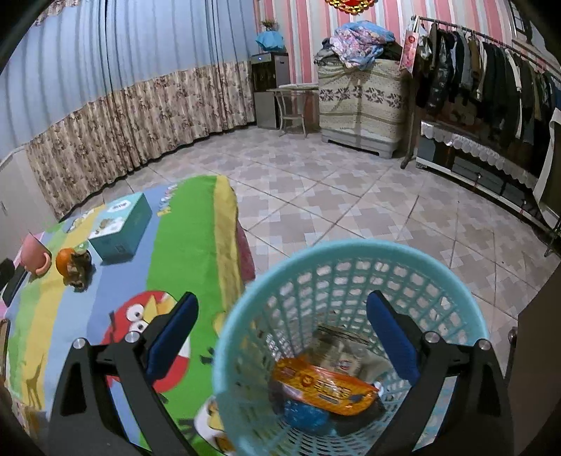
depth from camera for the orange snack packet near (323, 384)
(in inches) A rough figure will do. 9 in
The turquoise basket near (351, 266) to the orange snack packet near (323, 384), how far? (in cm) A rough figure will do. 17 cm
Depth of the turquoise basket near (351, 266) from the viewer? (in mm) 236 mm
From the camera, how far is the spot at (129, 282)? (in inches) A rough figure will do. 9 in
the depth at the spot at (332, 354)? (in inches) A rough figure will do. 11 in
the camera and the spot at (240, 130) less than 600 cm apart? yes
